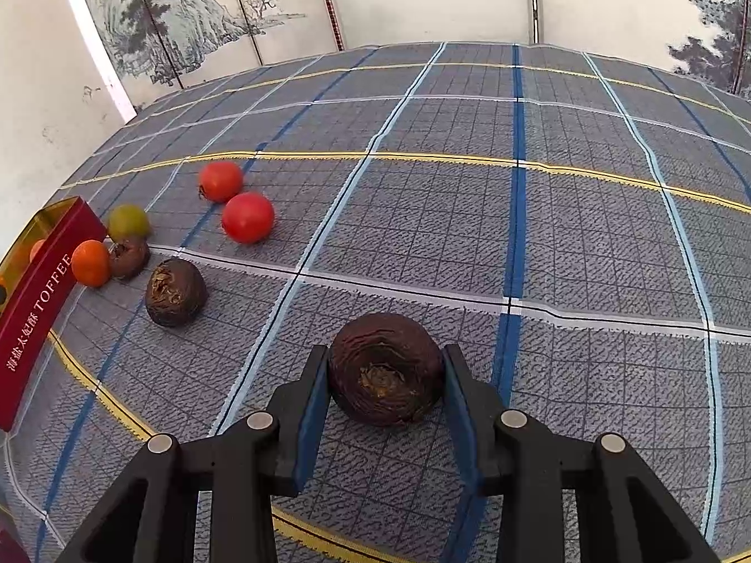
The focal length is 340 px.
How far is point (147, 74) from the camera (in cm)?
117.6
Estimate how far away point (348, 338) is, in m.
0.11
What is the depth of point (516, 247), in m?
0.16
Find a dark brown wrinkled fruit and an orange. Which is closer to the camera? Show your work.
Dark brown wrinkled fruit: at (386, 365), depth ≈ 10.4 cm
Orange: at (91, 272), depth ≈ 19.1 cm
Compare the depths: 10.4 < 19.1
Answer: dark brown wrinkled fruit
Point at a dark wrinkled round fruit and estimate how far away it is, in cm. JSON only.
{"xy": [129, 257], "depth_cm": 19.5}
